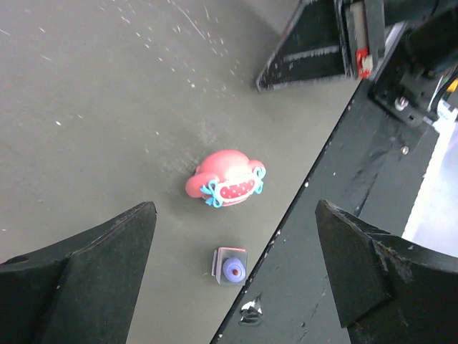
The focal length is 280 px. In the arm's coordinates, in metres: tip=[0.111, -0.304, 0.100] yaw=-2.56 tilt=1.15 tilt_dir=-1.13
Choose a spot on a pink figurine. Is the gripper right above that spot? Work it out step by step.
Pink figurine: at (226, 178)
Where the gripper would land: (203, 221)
Offset right in the picture ≈ 0.004 m
Offset up in the picture ≈ 0.024 m
Picture right, in the arm's axes = (cos(yaw), sin(yaw)) = (cos(-2.56), sin(-2.56)) = (-0.836, -0.549)
Picture up, in the arm's axes = (-sin(yaw), cos(yaw)) = (0.549, -0.836)
Move = offset right × picture right + offset up × picture up = 0.004 × (-0.836, -0.549) + 0.024 × (0.549, -0.836) = (0.010, -0.022) m
New position = tip + move = (0.111, -0.304) + (0.010, -0.022) = (0.121, -0.326) m
Distance to move = √(0.010² + (-0.022)²) = 0.024 m
Lined up (within 0.02 m)? 0.024 ≥ 0.02, so no
